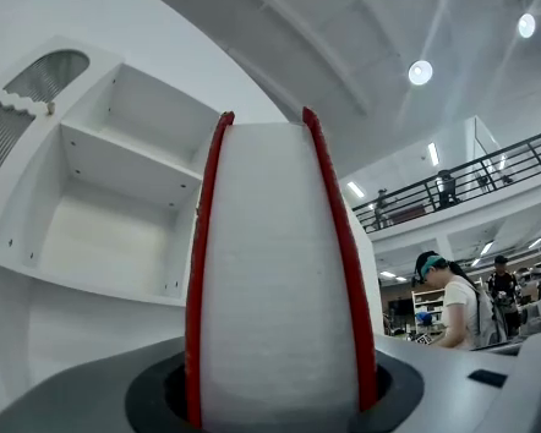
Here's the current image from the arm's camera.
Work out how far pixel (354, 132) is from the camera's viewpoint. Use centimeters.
Approx. 483.1 cm.
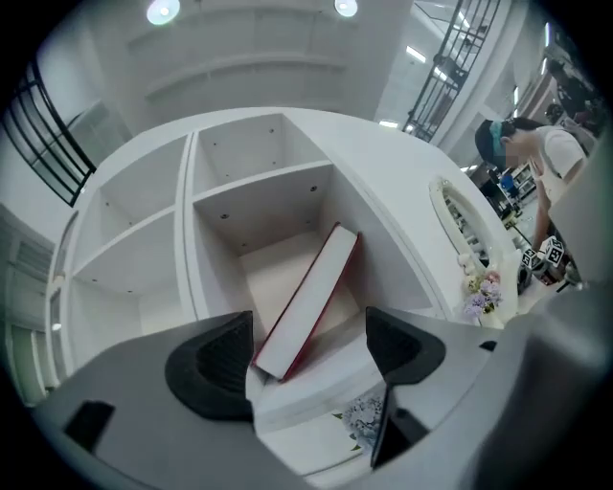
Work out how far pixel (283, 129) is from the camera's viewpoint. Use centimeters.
Approx. 38.6 cm.
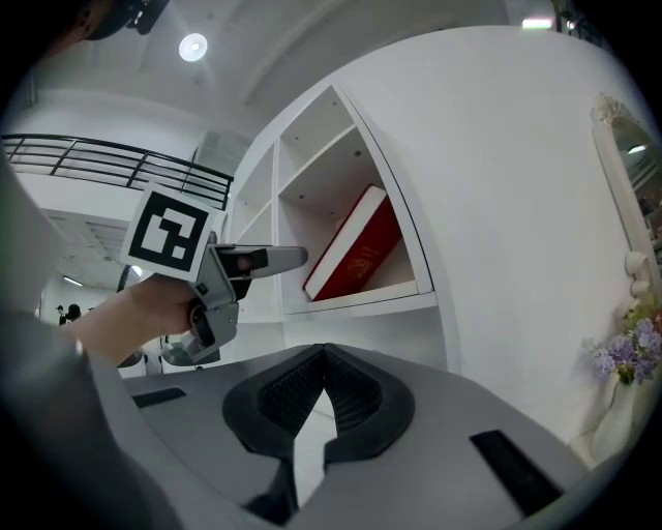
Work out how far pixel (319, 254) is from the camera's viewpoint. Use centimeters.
Approx. 44.4 cm.
